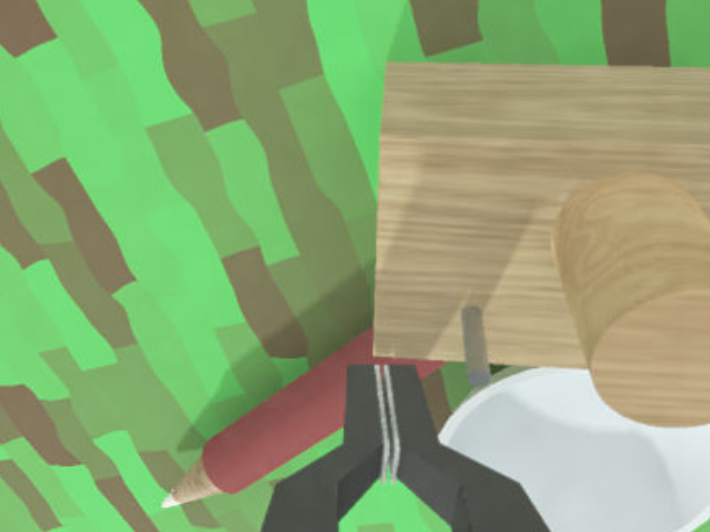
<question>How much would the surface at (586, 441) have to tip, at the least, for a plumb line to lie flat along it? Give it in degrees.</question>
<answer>90</answer>
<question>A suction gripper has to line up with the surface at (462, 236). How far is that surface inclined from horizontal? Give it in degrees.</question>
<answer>0</answer>
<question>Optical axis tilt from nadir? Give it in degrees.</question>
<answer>35</answer>
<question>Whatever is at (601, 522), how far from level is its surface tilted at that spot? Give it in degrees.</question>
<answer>57</answer>
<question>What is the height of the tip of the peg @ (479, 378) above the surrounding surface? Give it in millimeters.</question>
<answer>19</answer>
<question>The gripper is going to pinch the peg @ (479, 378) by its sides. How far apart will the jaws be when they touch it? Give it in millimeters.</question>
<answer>4</answer>
